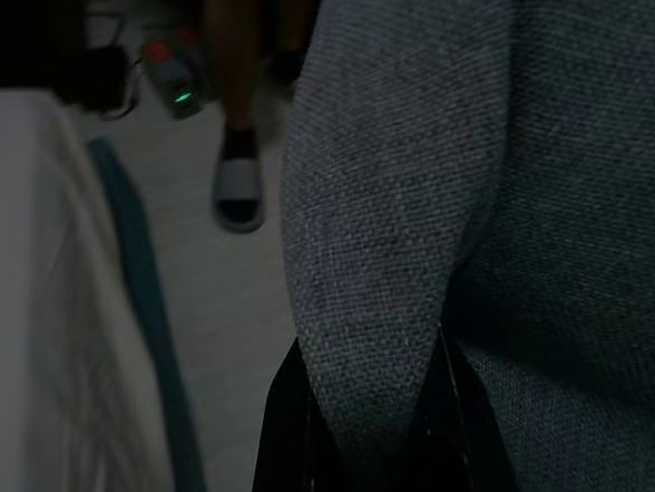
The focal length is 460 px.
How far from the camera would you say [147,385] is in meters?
0.679

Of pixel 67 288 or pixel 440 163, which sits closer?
pixel 440 163

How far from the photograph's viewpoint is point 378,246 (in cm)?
6.4

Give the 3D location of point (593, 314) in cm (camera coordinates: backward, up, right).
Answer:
(-7.5, -1.1, 4.4)

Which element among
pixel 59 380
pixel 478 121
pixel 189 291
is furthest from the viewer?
pixel 189 291

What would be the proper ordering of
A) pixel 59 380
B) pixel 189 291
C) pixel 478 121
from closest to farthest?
1. pixel 478 121
2. pixel 59 380
3. pixel 189 291

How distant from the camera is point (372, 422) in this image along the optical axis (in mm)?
64

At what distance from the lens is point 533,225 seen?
73 millimetres

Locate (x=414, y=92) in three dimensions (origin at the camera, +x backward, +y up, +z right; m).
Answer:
(-0.064, 0.022, 0.012)

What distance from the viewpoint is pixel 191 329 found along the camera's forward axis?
0.908 metres

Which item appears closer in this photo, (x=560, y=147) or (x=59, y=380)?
(x=560, y=147)

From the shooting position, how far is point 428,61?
0.210 ft

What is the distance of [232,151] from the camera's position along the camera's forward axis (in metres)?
1.036

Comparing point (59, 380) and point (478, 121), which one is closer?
point (478, 121)

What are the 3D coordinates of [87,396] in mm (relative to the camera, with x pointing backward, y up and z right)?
(-525, -174, -277)

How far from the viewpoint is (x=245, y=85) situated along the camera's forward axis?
3.016ft

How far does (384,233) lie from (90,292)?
640mm

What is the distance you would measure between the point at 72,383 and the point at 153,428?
0.191m

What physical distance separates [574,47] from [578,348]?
0.050 metres

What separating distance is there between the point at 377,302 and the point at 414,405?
0.053ft

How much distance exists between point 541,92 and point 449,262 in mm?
30

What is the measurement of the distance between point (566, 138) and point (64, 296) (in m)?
0.610

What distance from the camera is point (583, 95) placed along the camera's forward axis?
0.066 m
